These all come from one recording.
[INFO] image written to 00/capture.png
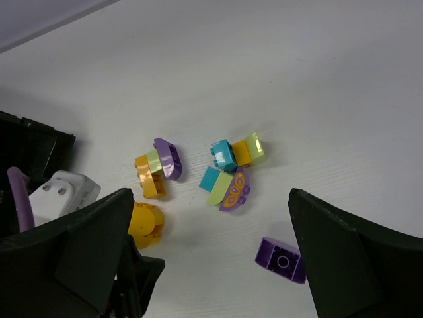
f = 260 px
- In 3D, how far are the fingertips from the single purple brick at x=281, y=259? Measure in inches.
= 8.0
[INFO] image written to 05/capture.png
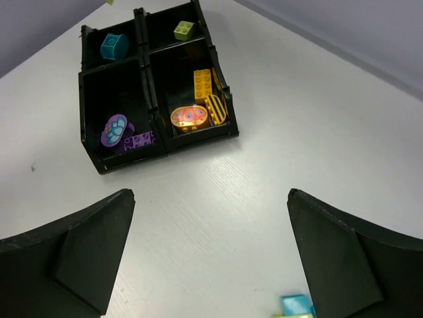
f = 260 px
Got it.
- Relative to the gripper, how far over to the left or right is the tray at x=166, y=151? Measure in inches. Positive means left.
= 2.8
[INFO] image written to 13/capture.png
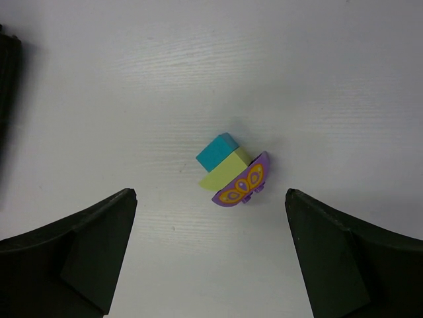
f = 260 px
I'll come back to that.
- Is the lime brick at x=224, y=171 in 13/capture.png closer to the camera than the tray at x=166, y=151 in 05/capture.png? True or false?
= True
